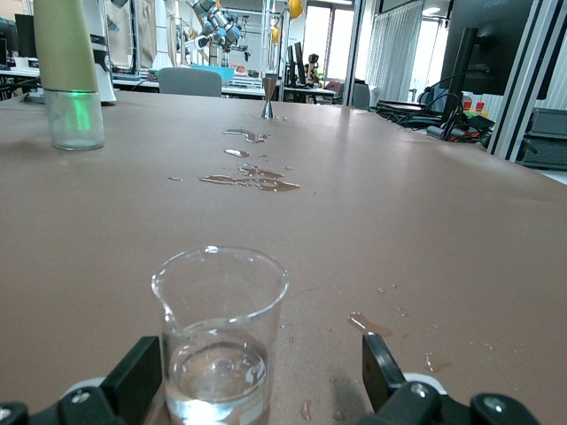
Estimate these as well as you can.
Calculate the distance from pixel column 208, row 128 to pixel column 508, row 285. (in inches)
24.4 in

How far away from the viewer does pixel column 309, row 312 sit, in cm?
20.3 cm

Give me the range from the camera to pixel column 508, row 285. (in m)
0.220 m

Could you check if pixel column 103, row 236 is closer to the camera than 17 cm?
no

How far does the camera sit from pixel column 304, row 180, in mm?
450 mm

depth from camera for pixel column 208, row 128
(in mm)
713 mm

